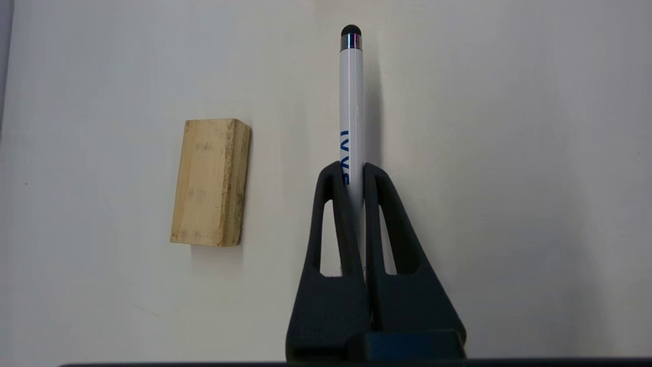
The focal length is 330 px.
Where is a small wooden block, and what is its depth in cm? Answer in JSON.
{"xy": [211, 181], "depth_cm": 14.8}
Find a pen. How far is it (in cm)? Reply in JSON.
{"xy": [352, 101], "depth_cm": 11.8}
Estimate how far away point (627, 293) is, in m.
0.112
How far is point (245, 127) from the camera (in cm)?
15.8
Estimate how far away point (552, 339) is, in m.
0.116
